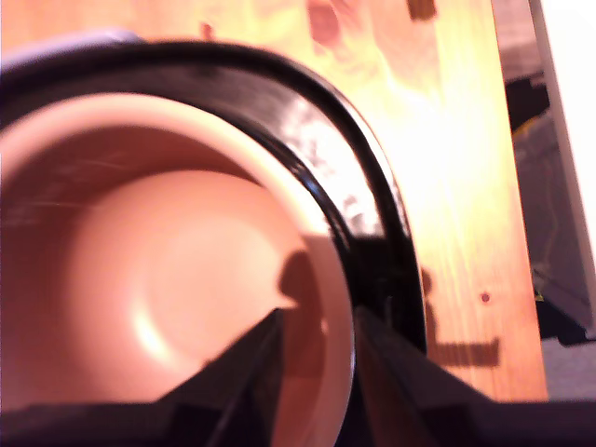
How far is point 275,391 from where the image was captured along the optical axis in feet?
0.37

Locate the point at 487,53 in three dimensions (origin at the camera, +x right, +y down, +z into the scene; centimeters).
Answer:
(13.4, -12.2, 30.6)

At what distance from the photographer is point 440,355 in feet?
1.03

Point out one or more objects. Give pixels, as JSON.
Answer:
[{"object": "pot", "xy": [168, 270]}]

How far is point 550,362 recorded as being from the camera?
1.03m

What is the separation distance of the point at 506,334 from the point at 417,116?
0.17 m

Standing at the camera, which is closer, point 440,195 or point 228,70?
point 228,70

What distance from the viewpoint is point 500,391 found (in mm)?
311

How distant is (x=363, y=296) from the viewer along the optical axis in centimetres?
15.6

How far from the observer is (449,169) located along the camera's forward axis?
0.31 metres

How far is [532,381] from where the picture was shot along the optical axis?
308 millimetres

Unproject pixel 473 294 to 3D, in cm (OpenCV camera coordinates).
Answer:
(12.7, 5.4, 31.1)

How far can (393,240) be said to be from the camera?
0.16m

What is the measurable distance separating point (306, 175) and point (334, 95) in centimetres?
3.1

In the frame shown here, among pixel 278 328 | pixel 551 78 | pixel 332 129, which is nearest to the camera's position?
pixel 278 328

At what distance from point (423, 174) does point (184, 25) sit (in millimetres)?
214

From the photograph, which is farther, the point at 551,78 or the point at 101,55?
the point at 551,78

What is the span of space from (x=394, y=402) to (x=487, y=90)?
27.9 centimetres
